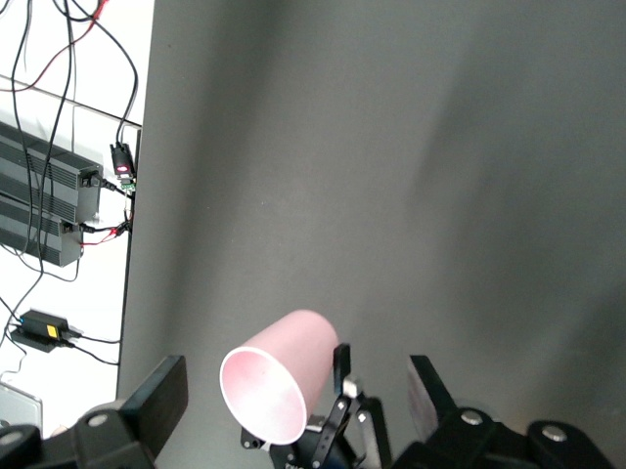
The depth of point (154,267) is 77cm.
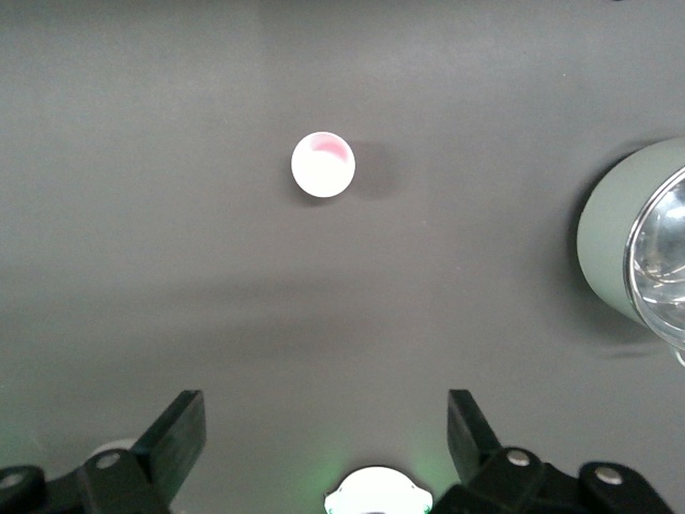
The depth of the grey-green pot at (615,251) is 48cm.
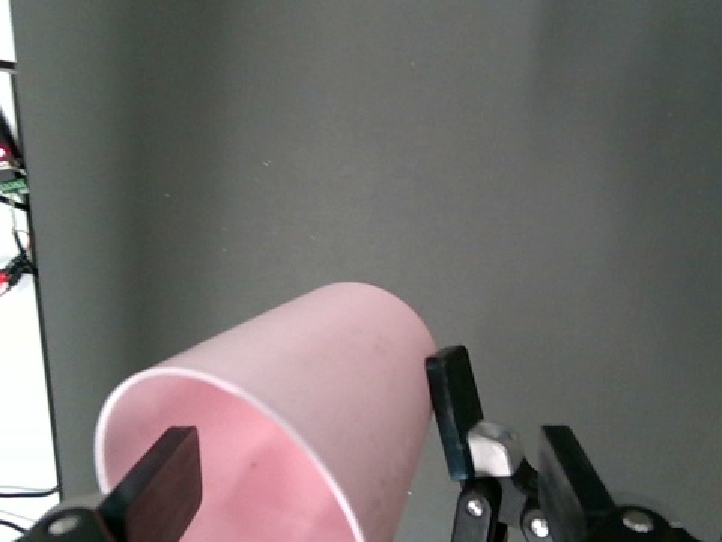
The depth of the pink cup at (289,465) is 22cm.
